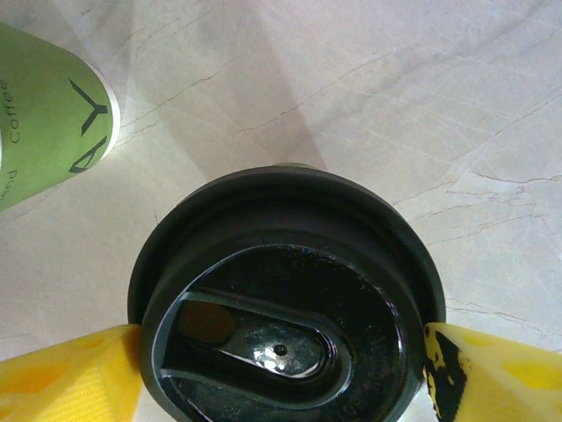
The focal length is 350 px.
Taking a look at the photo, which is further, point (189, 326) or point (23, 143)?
point (23, 143)

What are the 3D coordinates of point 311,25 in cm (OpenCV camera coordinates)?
(1.7, -9.4, 17.2)

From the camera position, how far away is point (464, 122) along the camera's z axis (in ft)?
0.60

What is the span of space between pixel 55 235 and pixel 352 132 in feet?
0.62

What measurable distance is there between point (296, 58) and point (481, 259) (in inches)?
6.18

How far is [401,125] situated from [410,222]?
5.6cm

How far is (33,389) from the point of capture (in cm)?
6.8

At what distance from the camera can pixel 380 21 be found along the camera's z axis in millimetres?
170

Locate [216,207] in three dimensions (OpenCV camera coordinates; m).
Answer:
(-0.015, -0.001, 0.087)

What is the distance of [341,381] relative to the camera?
8.9cm

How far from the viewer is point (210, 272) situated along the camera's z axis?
82 mm

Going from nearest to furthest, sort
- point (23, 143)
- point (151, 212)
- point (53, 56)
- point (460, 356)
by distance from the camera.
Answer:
point (460, 356)
point (23, 143)
point (53, 56)
point (151, 212)

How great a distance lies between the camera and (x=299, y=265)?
0.08 meters

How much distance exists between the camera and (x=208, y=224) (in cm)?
8.6

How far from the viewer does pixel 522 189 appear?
19.0 cm

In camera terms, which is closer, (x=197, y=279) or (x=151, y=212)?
(x=197, y=279)

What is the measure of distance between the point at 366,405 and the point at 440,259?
0.447ft

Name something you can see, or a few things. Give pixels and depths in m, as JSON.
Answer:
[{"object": "black lid", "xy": [285, 299], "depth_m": 0.084}]
